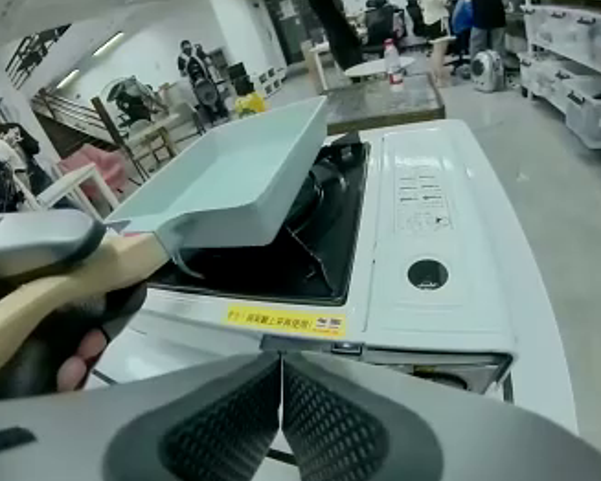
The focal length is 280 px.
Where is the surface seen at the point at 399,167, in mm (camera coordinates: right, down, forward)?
(93, -67, 245)

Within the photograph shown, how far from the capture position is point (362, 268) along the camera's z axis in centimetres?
17.4

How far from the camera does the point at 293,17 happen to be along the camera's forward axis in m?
4.51

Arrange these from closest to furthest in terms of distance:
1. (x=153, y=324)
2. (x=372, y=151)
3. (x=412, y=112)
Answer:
(x=153, y=324) < (x=372, y=151) < (x=412, y=112)

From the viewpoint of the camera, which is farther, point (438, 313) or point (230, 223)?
point (230, 223)

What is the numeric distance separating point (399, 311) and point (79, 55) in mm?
6603

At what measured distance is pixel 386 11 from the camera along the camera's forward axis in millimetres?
3346

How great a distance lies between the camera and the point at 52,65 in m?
3.65

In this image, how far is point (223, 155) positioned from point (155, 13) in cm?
570.8

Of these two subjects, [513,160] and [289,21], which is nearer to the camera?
[513,160]

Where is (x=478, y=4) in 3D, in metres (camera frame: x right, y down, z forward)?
(2.035, -2.579, 2.166)

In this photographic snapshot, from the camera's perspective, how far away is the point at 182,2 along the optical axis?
364.0 cm

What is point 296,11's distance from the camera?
4.44 meters

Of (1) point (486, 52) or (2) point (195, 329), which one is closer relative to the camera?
(2) point (195, 329)

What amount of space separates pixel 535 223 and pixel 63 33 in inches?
280.88

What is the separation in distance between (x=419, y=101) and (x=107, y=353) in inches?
46.42

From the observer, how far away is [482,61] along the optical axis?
2.27m

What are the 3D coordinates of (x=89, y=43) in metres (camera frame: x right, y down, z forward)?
(-3.969, -3.665, 3.639)

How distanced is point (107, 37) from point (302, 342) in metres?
6.29

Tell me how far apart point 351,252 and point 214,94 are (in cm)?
469.1

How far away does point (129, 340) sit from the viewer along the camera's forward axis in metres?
0.30

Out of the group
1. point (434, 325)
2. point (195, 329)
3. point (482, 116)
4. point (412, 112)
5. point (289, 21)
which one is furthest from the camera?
point (289, 21)

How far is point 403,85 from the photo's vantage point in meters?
1.16
